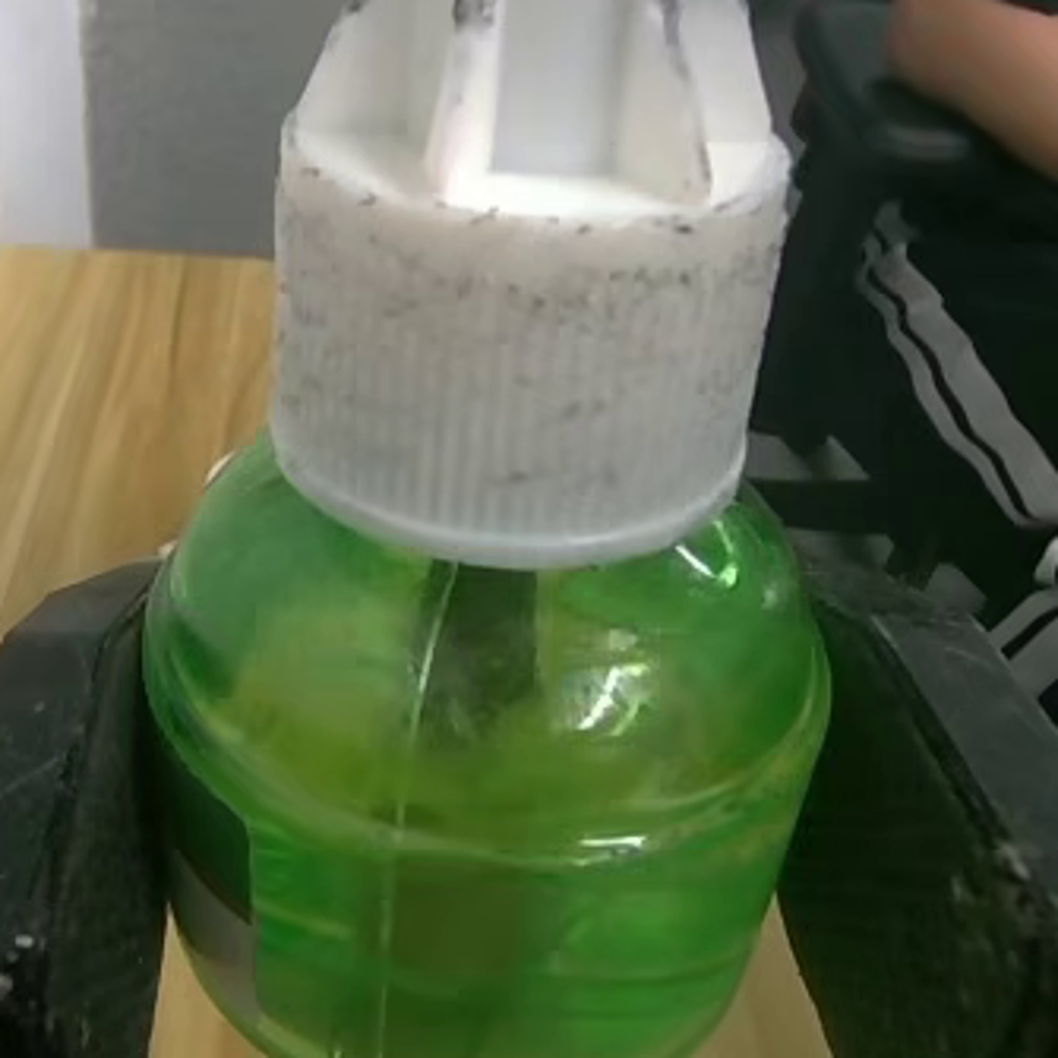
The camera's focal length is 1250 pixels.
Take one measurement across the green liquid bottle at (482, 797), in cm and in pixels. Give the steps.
Actual size ~ 3.6 cm
Edge pixels: (166, 760), (787, 833)
Size in pixels = sqrt((787 - 166)**2 + (833 - 760)**2) = 625 px
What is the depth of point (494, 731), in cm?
6.5
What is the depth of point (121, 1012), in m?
0.070
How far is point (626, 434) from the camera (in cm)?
5.9
